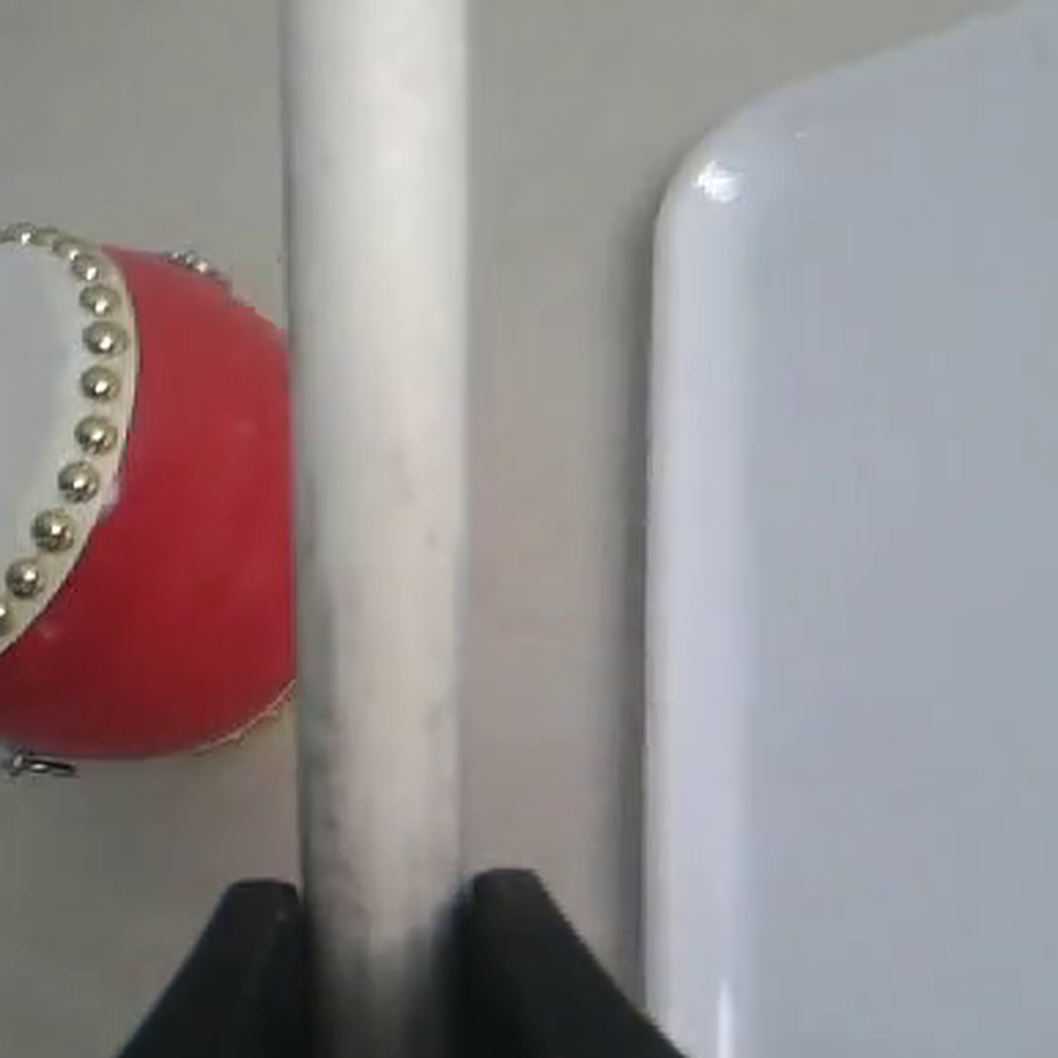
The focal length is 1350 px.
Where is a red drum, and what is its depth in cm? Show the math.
Position in the image: (174, 549)
Edge pixels: (56, 231), (56, 760)
Size in the image = 760 - 231 = 529 px
Actual size ≈ 12.6 cm
Distance = focal length × actual size / size in the image = 1350 × 12.6 / 529 = 32.2 cm
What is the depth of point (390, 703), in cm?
9.9
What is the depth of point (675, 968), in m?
0.278
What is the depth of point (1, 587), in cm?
29.0
